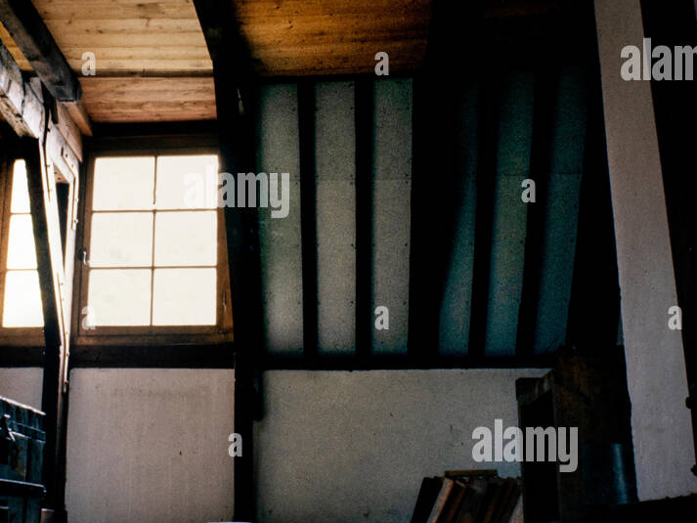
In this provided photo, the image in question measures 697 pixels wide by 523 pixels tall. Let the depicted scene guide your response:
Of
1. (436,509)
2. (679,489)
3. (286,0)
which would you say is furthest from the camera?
(436,509)

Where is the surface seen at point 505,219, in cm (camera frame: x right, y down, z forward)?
(109, -30, 597)

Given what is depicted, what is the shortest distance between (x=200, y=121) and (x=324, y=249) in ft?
4.89

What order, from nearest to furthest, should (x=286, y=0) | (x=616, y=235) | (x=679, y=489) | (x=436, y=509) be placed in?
(x=679, y=489) < (x=616, y=235) < (x=286, y=0) < (x=436, y=509)

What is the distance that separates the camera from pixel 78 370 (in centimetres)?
616

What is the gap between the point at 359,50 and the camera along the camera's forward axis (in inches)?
205

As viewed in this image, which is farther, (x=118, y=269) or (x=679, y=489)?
(x=118, y=269)

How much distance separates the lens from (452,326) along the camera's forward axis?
6349 mm

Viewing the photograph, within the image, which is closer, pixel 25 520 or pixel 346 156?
pixel 25 520

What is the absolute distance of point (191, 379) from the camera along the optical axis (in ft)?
20.3

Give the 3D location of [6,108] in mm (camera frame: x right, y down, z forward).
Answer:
(-2159, -965, 4928)

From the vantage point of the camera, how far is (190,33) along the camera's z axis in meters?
5.07

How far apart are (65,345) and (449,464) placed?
2.96 m

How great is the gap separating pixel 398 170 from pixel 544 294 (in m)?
1.45

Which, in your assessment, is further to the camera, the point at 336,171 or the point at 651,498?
the point at 336,171

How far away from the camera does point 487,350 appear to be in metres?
6.46

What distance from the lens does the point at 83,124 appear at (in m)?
6.26

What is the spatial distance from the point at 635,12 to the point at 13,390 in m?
4.96

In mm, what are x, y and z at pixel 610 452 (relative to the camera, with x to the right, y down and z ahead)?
(1096, 807, 3694)

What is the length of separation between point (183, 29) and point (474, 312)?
293cm

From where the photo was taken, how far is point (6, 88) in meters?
4.80

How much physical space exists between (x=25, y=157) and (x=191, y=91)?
131 centimetres

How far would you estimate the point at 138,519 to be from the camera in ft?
19.4
